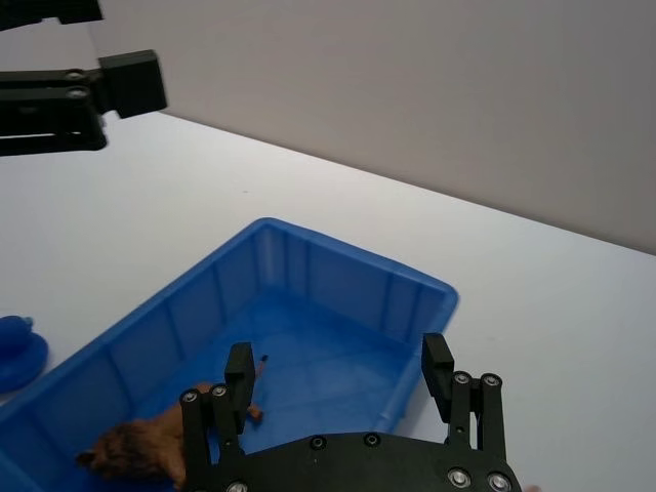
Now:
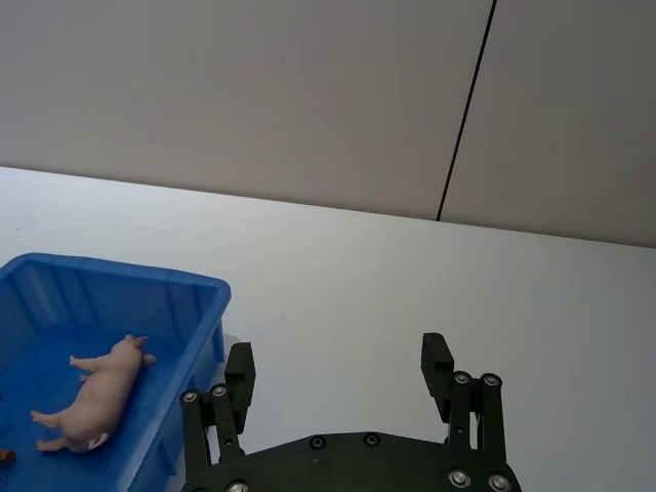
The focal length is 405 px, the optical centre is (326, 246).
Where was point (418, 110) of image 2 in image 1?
out of view
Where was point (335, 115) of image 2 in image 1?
[592, 120]
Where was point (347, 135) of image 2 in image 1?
[601, 146]
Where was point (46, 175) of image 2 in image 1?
[270, 147]
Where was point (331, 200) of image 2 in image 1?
[554, 217]
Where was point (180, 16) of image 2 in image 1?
[437, 0]
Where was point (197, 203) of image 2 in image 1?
[403, 195]
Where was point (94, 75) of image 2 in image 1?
[335, 57]
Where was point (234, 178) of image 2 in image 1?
[446, 176]
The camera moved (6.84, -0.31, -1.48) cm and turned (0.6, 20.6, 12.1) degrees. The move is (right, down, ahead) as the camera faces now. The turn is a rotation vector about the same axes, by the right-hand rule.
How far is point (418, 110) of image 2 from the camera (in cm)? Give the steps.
In image 1: out of view, so can't triangulate
Depth by eye ≈ 47.5 cm
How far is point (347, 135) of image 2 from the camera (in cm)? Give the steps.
In image 1: (601, 146)
Lens distortion: small
Corrected for the turn = (601, 146) rotated by (-0.6, -20.6, -12.1) degrees = (403, 131)
Disparity in x = 403 − 347 = 56 px
Pixels from centre = 403 − 326 = 77 px
Depth = (focal length × move right − pixels from centre × move ahead) / disparity = (405 × 6.84 − 77 × (-1.48)) / 56 = (2770.2 − (-113.96)) / 56 = 2884.16 / 56 = 51.5 cm
